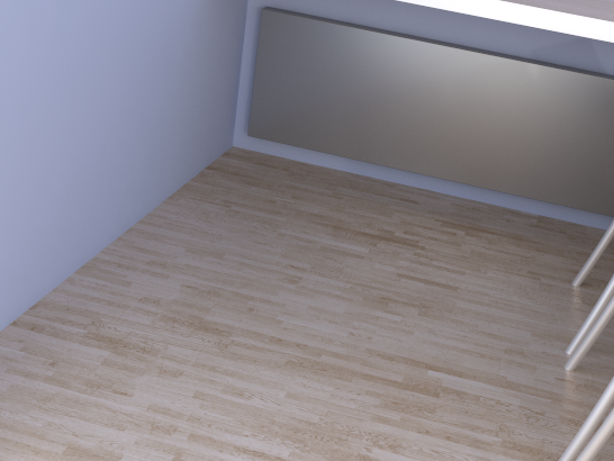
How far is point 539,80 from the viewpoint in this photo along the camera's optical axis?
352 cm

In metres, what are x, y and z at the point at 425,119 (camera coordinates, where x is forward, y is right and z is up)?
(3.68, 0.44, 0.41)

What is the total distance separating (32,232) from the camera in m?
2.58

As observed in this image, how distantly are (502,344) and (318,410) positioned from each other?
674 millimetres

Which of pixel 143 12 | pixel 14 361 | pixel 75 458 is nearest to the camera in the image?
pixel 75 458

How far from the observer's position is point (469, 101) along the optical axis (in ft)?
11.9

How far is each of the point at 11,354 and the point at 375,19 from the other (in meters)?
1.90

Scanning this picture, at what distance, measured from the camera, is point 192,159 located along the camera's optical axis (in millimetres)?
3614

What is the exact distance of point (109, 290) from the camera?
2.80 m

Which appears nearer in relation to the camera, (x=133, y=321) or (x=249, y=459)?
(x=249, y=459)

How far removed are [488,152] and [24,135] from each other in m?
1.83

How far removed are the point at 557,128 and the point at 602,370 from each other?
112 cm

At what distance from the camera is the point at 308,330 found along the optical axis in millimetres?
2740

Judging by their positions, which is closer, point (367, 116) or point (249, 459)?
point (249, 459)

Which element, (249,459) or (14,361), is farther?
(14,361)

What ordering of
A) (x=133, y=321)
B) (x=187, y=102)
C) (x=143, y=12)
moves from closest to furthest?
(x=133, y=321), (x=143, y=12), (x=187, y=102)

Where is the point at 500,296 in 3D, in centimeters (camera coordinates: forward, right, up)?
(308, 60, -21)

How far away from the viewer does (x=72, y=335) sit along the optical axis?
2565mm

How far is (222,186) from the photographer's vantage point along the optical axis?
11.9 feet

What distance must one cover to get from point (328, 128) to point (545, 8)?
1.04 metres

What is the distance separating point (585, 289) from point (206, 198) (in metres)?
1.33

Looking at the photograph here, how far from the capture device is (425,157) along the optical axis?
3738 millimetres

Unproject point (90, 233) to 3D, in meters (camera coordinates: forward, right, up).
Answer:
(2.92, -0.62, -0.01)
